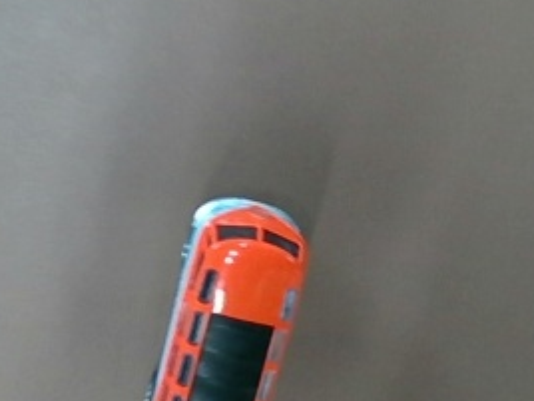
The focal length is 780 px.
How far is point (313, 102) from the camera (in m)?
0.356
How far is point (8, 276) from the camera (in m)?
0.355
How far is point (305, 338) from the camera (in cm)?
37.4
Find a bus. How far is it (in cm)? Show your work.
Location: (230, 370)
Endpoints: (169, 329), (282, 358)
Apparent size = √((282 - 169)² + (358 - 329)²) = 117 px
Real size ≈ 5.0 cm
Distance from the camera = focal length · real size / apparent size = 780 · 5.0 / 117 = 33.3 cm
